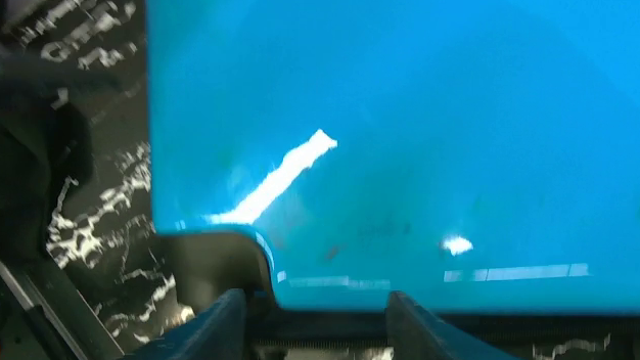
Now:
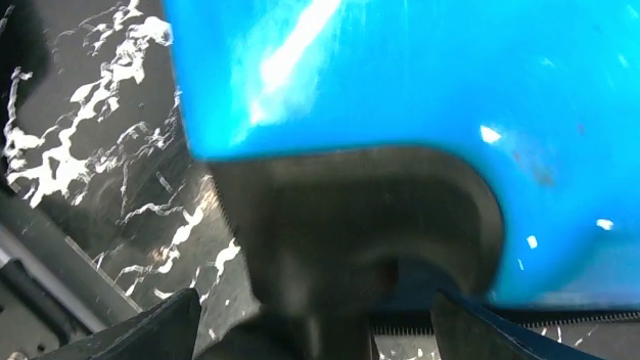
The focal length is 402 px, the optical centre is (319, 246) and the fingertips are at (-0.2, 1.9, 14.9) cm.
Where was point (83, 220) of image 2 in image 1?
[91, 280]
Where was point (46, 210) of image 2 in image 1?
[67, 271]
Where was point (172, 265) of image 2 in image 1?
[149, 316]
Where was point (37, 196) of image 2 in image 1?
[64, 261]
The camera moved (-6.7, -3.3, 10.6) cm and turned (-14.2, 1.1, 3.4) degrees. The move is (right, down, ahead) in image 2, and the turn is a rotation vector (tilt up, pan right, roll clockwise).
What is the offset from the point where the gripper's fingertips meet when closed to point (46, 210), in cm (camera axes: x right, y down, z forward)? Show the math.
In image 1: (67, 271)
Lens distortion: small
Corrected for the turn = (67, 271) rotated by (14.2, -1.1, -3.4) degrees = (52, 186)
Parallax in y = 186 - 210 = -24 px
Pixels from centre = 186 - 246 = -60 px
Depth = (focal length * move down - pixels from centre * move ahead) / parallax = (402 * (-3.3) - (-60) * 10.6) / (-24) = (-1326.6 - (-636)) / (-24) = -690.6 / (-24) = 28.8 cm
Right of the camera ≈ -19.9 cm
Down from the camera ≈ -2.7 cm
From the fingertips = (right, down, depth) - fingertips = (-19.9, -2.7, 28.8) - (-0.2, 1.9, 14.9) = (-19.7, -4.6, 13.9) cm
If I closed now, would that point be between the fingertips? no
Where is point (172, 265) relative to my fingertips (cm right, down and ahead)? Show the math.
In image 1: (149, 316)
Lens distortion: small
Corrected for the turn = (149, 316) rotated by (14.2, -1.1, -3.4) degrees = (144, 226)
Parallax in y = 226 - 265 = -39 px
Pixels from centre = 226 - 246 = -20 px
Depth = (focal length * move down - pixels from centre * move ahead) / parallax = (402 * (-3.3) - (-20) * 10.6) / (-39) = (-1326.6 - (-212)) / (-39) = -1114.6 / (-39) = 28.6 cm
Right of the camera = (x - centre x) * depth / focal length = (172 - 319) * 28.6 / 402 = -10.5 cm
Down from the camera = (y - centre y) * depth / focal length = (265 - 246) * 28.6 / 402 = 1.4 cm
From the fingertips = (right, down, depth) - fingertips = (-10.5, 1.4, 28.6) - (-0.2, 1.9, 14.9) = (-10.3, -0.5, 13.7) cm
If I closed now, would that point be between the fingertips? no
